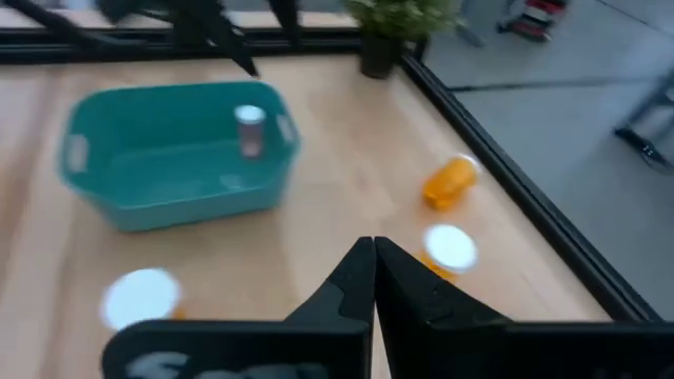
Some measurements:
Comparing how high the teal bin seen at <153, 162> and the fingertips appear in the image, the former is higher.
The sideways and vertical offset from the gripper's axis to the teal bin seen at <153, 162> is 225 mm to the left and 51 mm down.
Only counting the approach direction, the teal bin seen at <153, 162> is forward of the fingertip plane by 282 mm.
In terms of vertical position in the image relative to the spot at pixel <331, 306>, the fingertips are further up.
